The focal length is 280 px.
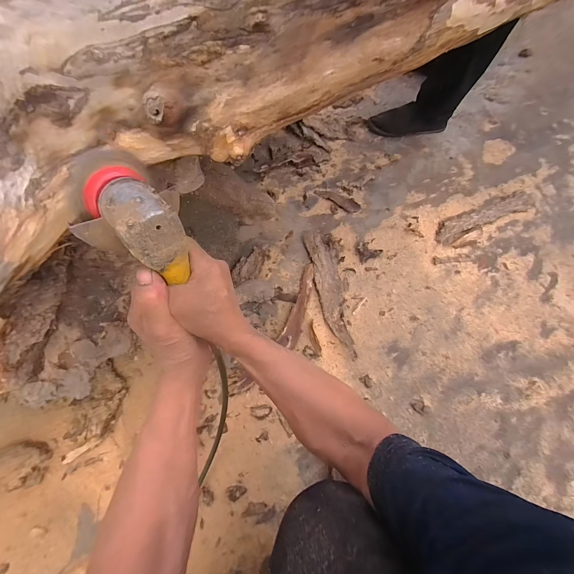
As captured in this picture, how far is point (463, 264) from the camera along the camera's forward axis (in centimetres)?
78.3

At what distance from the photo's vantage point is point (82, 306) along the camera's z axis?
1.571 ft

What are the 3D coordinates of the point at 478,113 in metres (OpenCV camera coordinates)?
(0.729, -0.661, 1.021)

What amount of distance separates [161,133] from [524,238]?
3.305ft

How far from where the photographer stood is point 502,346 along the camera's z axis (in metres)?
0.70

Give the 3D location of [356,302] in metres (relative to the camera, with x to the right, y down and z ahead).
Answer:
(0.196, 0.044, 0.766)

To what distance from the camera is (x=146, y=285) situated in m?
0.28

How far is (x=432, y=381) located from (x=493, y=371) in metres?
0.16

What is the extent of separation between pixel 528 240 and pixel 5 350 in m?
1.23

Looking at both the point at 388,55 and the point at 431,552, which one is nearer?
the point at 431,552

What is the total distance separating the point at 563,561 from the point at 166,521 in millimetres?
309

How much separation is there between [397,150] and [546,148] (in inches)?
20.08

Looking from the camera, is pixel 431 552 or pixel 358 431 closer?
pixel 431 552

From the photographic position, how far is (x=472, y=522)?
0.673ft

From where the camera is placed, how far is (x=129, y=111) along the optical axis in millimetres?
270

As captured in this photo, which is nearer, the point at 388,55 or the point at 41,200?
the point at 388,55

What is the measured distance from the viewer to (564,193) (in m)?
0.88

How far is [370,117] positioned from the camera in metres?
1.00

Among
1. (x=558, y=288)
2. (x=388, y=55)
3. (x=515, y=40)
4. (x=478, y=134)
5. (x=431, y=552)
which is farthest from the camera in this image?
(x=515, y=40)

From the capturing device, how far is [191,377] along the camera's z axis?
0.32 metres

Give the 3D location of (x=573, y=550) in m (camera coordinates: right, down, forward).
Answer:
(0.182, 0.167, 0.169)

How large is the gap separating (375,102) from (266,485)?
1.31m

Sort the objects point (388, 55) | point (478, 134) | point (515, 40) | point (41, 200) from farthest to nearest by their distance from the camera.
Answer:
point (515, 40), point (478, 134), point (41, 200), point (388, 55)
